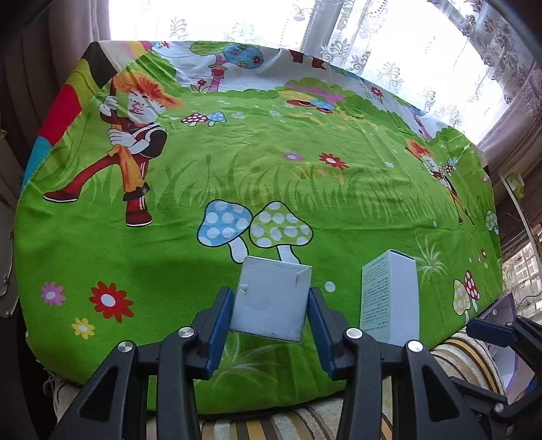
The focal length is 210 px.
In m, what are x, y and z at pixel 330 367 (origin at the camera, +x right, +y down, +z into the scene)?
(0.022, 0.054, 0.063)

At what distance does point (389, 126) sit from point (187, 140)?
0.471m

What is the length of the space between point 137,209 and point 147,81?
0.238 metres

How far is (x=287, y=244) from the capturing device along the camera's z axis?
0.186 m

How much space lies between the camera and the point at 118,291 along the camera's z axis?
125mm

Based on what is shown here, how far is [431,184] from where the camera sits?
1.102 ft

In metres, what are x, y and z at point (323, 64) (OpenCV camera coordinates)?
(0.137, -0.416, 0.444)

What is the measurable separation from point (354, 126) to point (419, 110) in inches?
17.48

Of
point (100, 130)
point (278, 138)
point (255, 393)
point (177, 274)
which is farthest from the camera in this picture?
point (278, 138)

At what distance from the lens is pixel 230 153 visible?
0.237 meters

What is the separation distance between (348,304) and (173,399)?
6.29 inches

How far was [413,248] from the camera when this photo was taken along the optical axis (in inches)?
8.78

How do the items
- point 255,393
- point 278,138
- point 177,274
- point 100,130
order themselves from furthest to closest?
point 278,138
point 100,130
point 177,274
point 255,393

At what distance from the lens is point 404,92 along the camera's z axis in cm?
53.2

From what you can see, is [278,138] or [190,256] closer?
[190,256]

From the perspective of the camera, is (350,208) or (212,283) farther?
(350,208)

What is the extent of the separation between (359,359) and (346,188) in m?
0.218

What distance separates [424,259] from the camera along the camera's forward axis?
21.9 cm

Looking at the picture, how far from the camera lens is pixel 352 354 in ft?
0.217

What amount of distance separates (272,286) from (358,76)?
64.1cm

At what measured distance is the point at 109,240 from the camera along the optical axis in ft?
0.462

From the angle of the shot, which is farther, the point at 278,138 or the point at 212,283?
the point at 278,138

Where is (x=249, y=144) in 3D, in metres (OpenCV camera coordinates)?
(-0.027, -0.094, 0.253)
